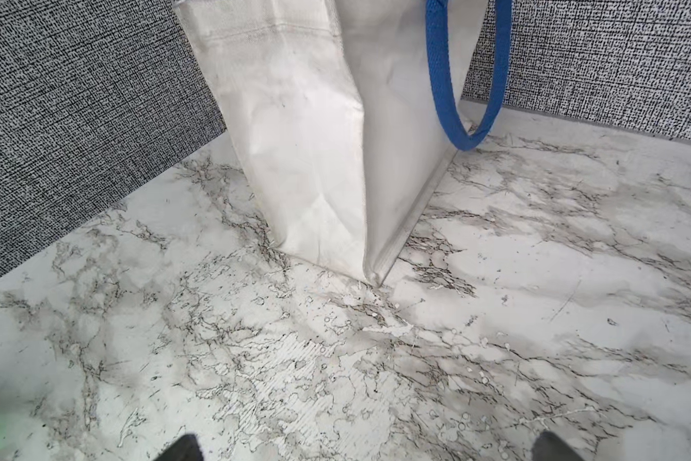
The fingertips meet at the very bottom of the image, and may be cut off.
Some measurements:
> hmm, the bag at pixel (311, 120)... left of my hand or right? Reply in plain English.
The answer is left.
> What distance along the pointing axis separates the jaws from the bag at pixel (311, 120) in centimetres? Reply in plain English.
Estimated 24.6 cm.
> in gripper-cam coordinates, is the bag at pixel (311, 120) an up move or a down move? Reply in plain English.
Up, in the camera frame.
